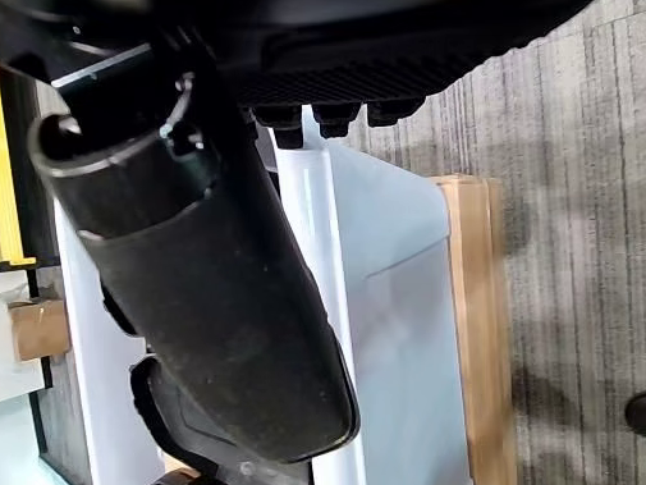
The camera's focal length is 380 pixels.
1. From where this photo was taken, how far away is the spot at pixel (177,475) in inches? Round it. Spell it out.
Nineteen inches
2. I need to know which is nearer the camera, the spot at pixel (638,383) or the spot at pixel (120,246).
The spot at pixel (120,246)
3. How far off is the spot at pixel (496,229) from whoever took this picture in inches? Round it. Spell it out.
Twenty-five inches
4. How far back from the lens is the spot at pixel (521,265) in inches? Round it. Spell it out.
Twenty-five inches
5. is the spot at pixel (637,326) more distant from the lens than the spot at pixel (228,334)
Yes
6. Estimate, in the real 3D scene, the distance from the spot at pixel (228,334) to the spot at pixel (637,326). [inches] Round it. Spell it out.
Twenty-six inches
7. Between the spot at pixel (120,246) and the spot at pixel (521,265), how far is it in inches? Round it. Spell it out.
Twenty-six inches
